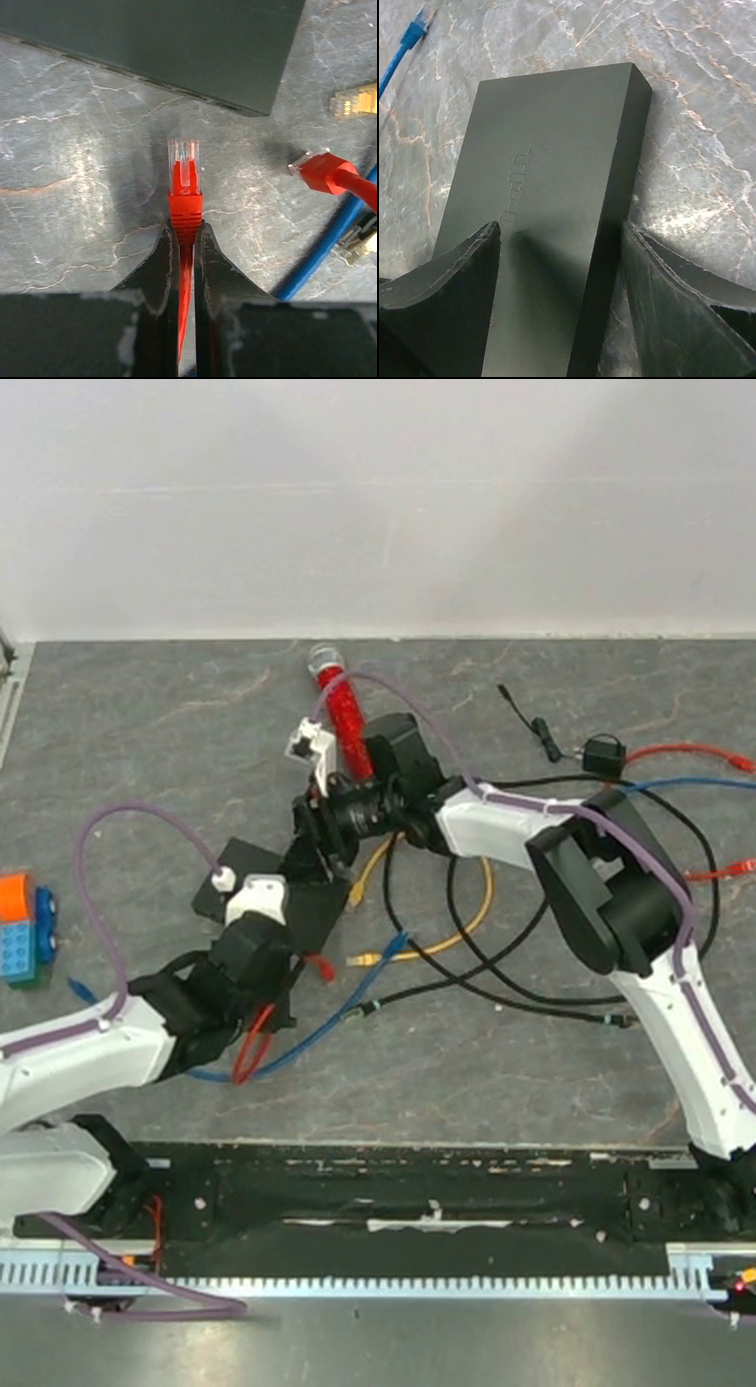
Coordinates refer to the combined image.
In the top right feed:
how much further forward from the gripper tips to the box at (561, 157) 2.6 cm ahead.
